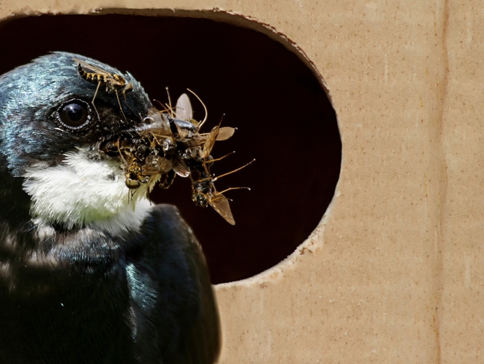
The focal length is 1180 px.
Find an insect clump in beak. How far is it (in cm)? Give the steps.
Pixel: (174, 154)
Opposite edges: (127, 130), (249, 188)
Apparent span = √((249 - 127)² + (188 - 130)²) = 135 px
True span ≈ 1.9 cm
Distance from the camera = focal length × true span / apparent span = 1180 × 1.9 / 135 = 16.6 cm
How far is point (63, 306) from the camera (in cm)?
16.5
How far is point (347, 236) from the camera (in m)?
0.180
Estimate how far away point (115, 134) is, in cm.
16.6
